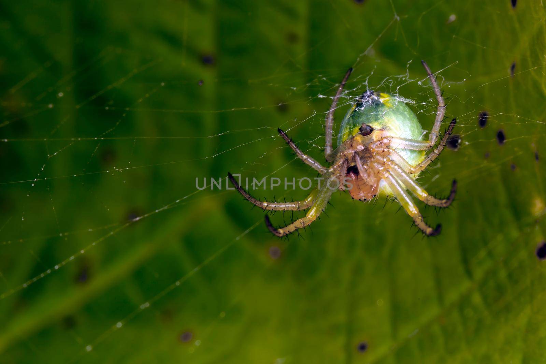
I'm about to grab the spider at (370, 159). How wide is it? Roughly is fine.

~9 mm

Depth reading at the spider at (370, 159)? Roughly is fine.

~27 mm

